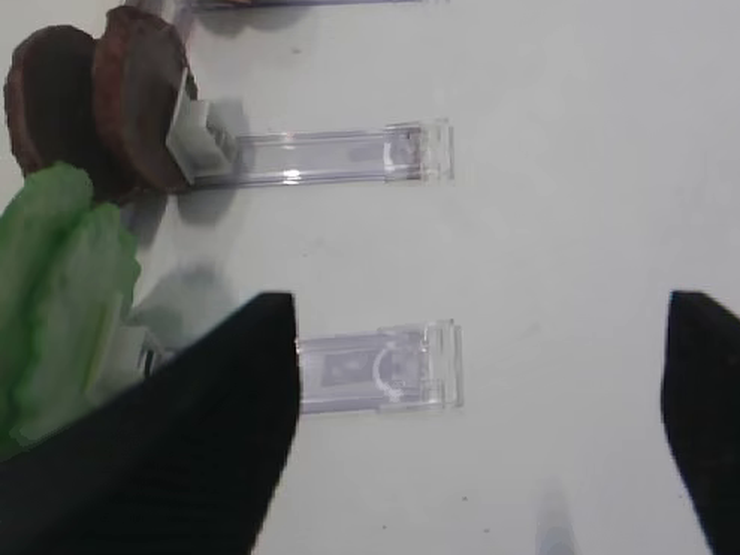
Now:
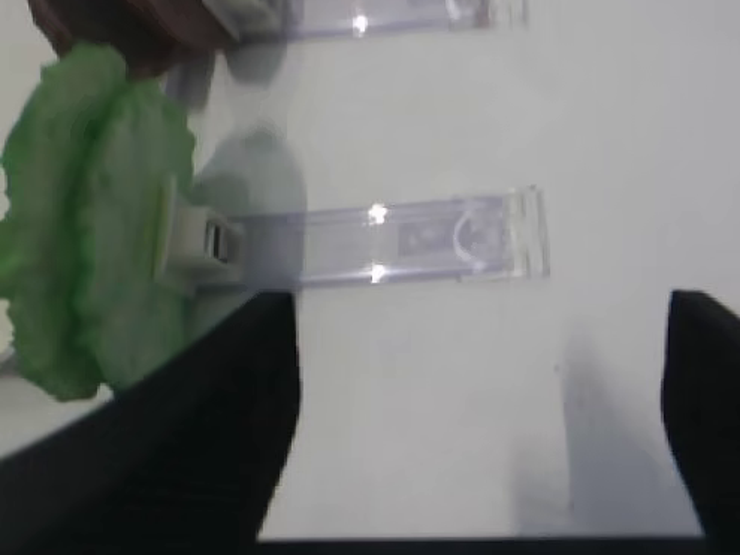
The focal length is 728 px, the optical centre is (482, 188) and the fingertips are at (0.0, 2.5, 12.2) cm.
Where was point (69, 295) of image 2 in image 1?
[12, 385]
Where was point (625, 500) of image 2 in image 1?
out of view
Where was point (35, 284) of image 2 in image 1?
out of view
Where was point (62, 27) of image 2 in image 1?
[36, 157]
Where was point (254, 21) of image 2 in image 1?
[209, 168]
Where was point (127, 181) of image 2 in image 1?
[80, 290]
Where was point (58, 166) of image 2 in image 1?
[27, 260]
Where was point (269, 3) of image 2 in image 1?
[225, 152]
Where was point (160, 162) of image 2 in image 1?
[109, 281]
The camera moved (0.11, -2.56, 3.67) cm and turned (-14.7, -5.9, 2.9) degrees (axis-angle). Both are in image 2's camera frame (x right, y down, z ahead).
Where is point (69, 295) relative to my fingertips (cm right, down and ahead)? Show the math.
In image 1: (12, 385)
Lens distortion: small
With the camera's turn undone = (12, 385) rotated by (14.7, 5.9, -2.9) degrees = (132, 207)
Disparity in y = 207 - 295 = -88 px
Pixels from centre = 207 - 188 = 19 px
Depth = (focal length × move down - pixels from centre × move ahead) / disparity = (728 × (-2.56) - 19 × 3.67) / (-88) = (-1863.68 - 69.73) / (-88) = -1933.41 / (-88) = 22.0 cm
Right of the camera = (x - centre x) × depth / focal length = (69 - 482) × 22.0 / 728 = -12.5 cm
Down from the camera = (y - centre y) × depth / focal length = (295 - 188) × 22.0 / 728 = 3.2 cm
From the fingertips = (right, down, depth) - fingertips = (-12.5, 3.2, 22.0) - (0.0, 2.5, 12.2) = (-12.5, 0.7, 9.8) cm
Would the fingertips close on that exact spot? no
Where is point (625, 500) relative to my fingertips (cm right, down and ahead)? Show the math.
In image 1: out of view, so can't triangulate
Depth by eye ≈ 26.6 cm
Right of the camera = (x - centre x) × depth / focal length = (625 - 482) × 26.6 / 728 = 5.2 cm
Down from the camera = (y - centre y) × depth / focal length = (500 - 188) × 26.6 / 728 = 11.4 cm
From the fingertips = (right, down, depth) - fingertips = (5.2, 11.4, 26.6) - (0.0, 2.5, 12.2) = (5.2, 8.9, 14.4) cm
Would the fingertips close on that exact spot? no
